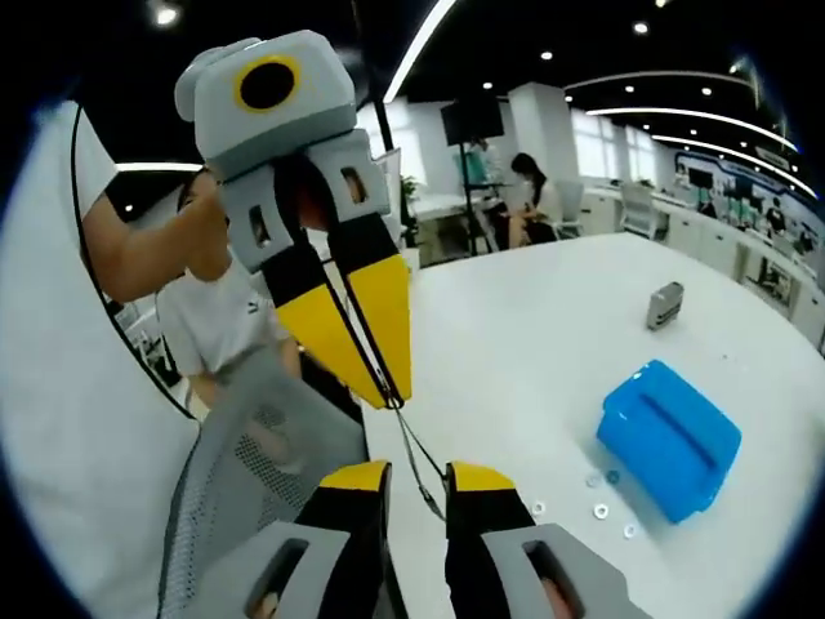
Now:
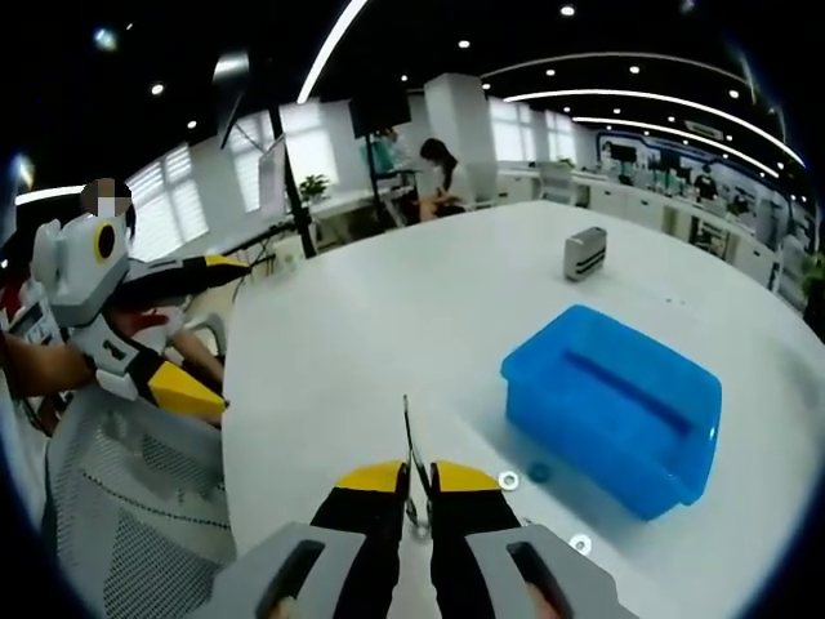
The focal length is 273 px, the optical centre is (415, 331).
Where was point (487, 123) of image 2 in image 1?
[571, 136]
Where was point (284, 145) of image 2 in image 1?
[396, 156]
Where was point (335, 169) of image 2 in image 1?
[423, 171]
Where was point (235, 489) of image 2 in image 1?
hidden
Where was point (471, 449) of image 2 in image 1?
[572, 456]
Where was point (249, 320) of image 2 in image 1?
hidden
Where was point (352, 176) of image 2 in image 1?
[442, 180]
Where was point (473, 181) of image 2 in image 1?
[561, 199]
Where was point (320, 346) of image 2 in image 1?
[452, 362]
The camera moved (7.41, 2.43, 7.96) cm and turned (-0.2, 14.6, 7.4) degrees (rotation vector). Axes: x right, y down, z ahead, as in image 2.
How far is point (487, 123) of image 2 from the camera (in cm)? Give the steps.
Match in image 1: (571, 136)
Lens distortion: too large to triangulate
Depth by eye ≈ 334.4 cm
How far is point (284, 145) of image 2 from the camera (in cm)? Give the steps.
Match in image 1: (396, 156)
Lens distortion: too large to triangulate
Depth by eye ≈ 51.8 cm
